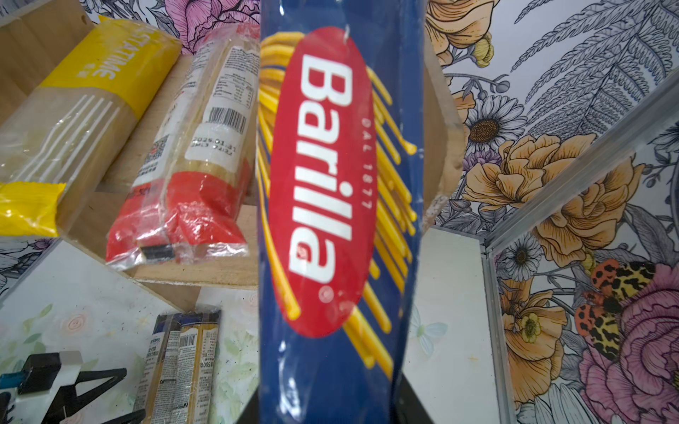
Pixel column 141, row 231 appears at a camera distance of 14.3 cm.
The distance between the lens and pixel column 209, row 67 is 22.3 cm.
Comparing pixel column 61, row 77 and pixel column 140, row 237, the more distant object is pixel column 61, row 77.
In the depth comparison of pixel column 419, row 344 and pixel column 187, row 196, the closer one is pixel column 187, row 196.
Relative to the camera, pixel column 467, row 116 sits at a depth of 47.3 cm.
A straight line from pixel column 187, row 196 to pixel column 61, row 77 would be 18.4 cm long.
